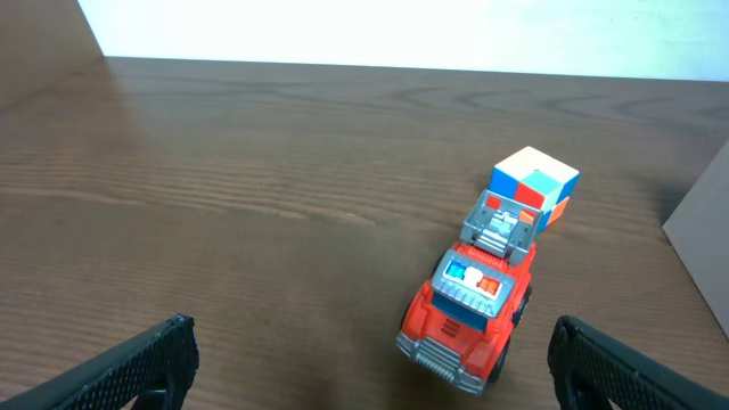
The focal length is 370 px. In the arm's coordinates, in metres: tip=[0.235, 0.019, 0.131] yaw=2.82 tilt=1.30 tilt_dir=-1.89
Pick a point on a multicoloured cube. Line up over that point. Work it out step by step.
Multicoloured cube: at (532, 178)
Going straight down, the gripper lands: below the picture
Offset right in the picture ≈ 0.133 m
Offset up in the picture ≈ 0.186 m
Picture right, in the arm's axes = (cos(yaw), sin(yaw)) = (cos(2.82), sin(2.82)) = (-0.949, 0.316)
Picture up, in the arm's axes = (-sin(yaw), cos(yaw)) = (-0.316, -0.949)
Move = offset right · picture right + offset up · picture up = 0.133 · (-0.949, 0.316) + 0.186 · (-0.316, -0.949) = (-0.185, -0.134) m
New position = tip + move = (0.235, 0.019) + (-0.185, -0.134) = (0.050, -0.115) m
Distance to move = √((-0.185)² + (-0.134)²) = 0.228 m
Already lined up (within 0.02 m)? 0.228 ≥ 0.02, so no
